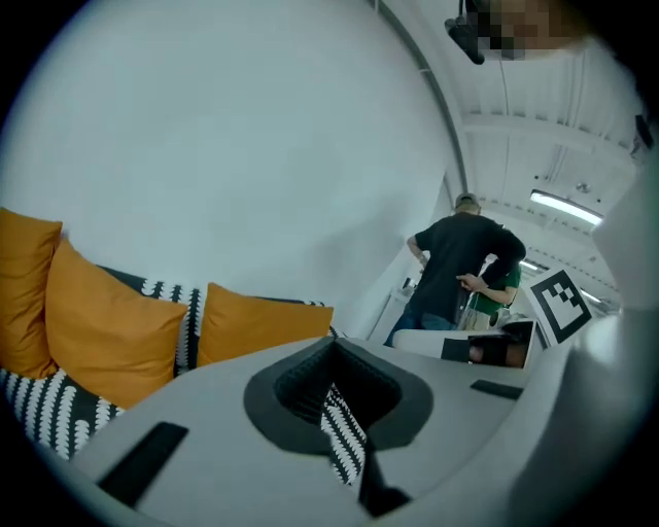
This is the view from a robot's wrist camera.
How much distance separates the camera from the spot at 428,202? Report lengths in cm. Just the number.
Answer: 135.3
Say which is nearer to the lens: the spot at 283,277 or the spot at 395,256.
Answer: spot at 283,277
I'd like the distance from the camera to the spot at 344,314. Report lengths in cm. Just the number.
Answer: 104.6
Find the distance between the spot at 428,202 and the spot at 283,277. Report lengths in cm. Just the number.
Answer: 151.9
does the camera sit more than 80 centimeters from the spot at 428,166
(Y/N)
Answer: Y.
How far is the spot at 235,220 from me, looking through this camera? Report lengths in cm. Just the number.
Answer: 49.2
What's the camera depth reading for the spot at 227,353? Report lengths in cm. Just the number.
Answer: 38.0
